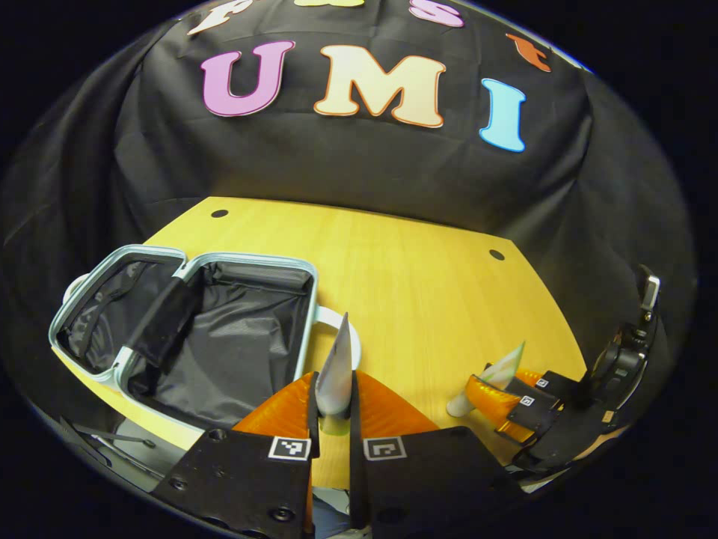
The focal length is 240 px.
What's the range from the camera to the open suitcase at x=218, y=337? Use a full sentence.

Seen from the camera, the open suitcase at x=218, y=337 lies at a depth of 30.2 centimeters.

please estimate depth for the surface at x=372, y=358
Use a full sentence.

Along the camera's viewing axis, the surface at x=372, y=358 is 33.8 centimeters out.

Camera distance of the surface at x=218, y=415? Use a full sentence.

The picture puts the surface at x=218, y=415 at a depth of 20.8 centimeters.

